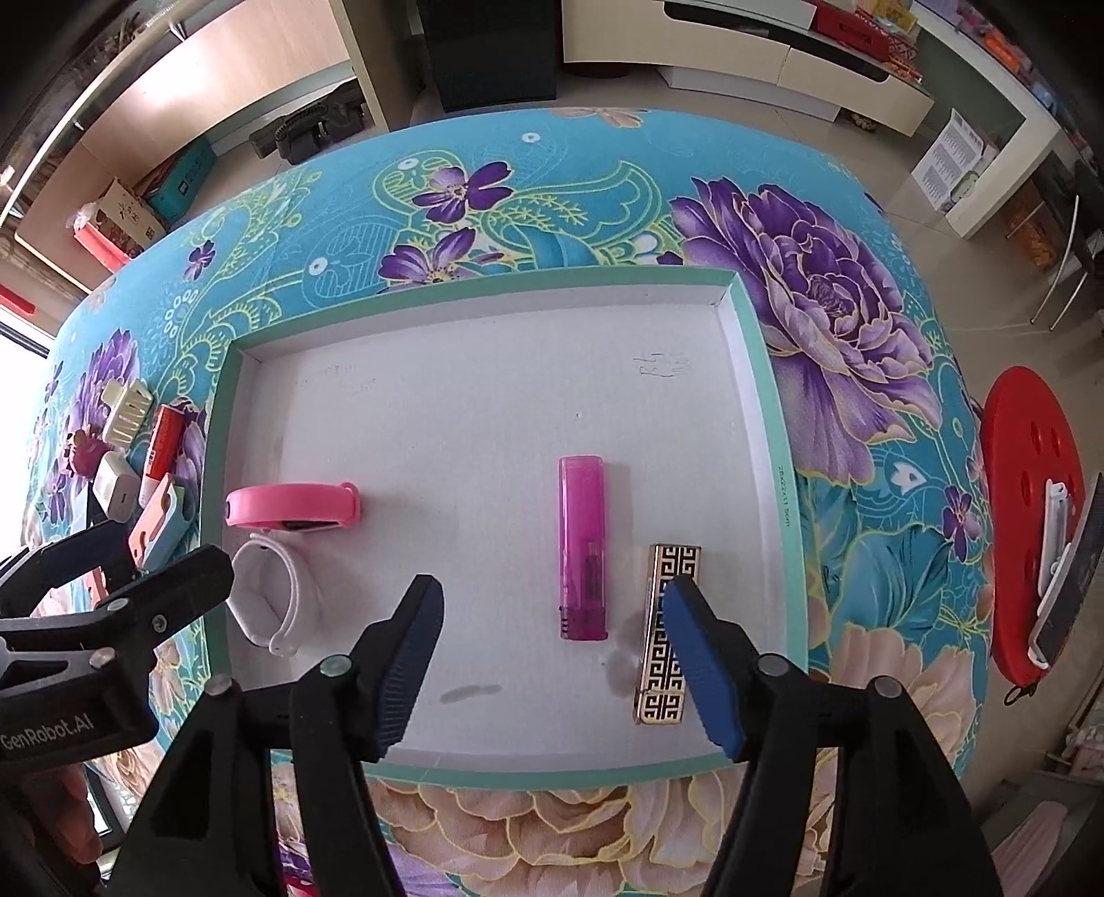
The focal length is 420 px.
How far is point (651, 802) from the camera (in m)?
0.16
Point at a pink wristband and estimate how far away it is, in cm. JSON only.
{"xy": [294, 508], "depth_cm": 15.3}
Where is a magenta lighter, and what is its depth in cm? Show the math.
Location: (584, 548)
Opposite edges: (581, 455), (583, 640)
Size in the image = sqrt((583 - 581)^2 + (640 - 455)^2) = 185 px
Real size: about 8.0 cm
Distance from the camera = focal length * real size / size in the image = 420 * 8.0 / 185 = 18.2 cm
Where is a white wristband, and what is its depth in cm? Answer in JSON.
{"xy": [274, 599], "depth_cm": 18.8}
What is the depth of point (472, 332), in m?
0.21
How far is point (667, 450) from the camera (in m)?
0.19
